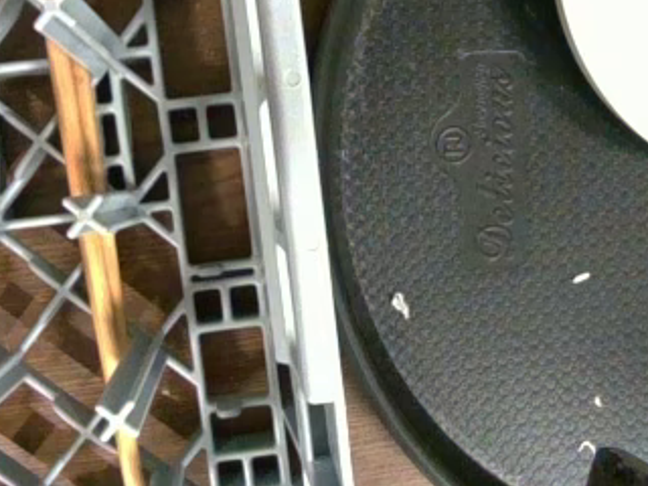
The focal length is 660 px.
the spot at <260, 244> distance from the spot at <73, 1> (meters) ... 0.11
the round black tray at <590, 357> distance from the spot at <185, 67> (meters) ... 0.20
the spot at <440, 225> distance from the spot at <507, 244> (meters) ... 0.03
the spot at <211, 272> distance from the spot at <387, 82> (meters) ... 0.10
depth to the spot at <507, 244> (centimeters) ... 27
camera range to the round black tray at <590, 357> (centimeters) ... 28
